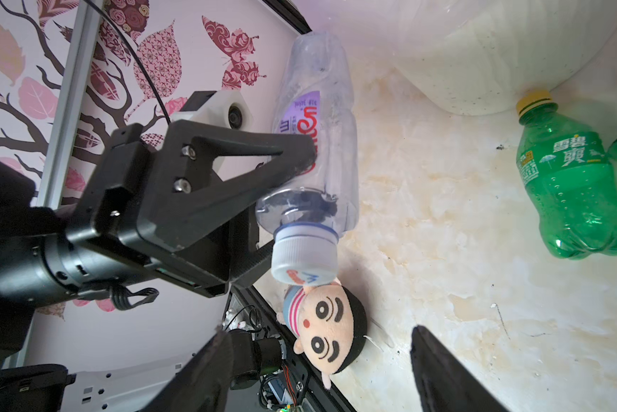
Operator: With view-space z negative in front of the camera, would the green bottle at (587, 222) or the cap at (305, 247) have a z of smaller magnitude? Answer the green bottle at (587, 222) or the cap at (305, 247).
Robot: The cap
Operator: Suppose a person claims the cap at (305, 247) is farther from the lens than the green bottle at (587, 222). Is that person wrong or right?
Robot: Wrong
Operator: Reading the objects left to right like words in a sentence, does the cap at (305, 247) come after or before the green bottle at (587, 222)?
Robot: Before
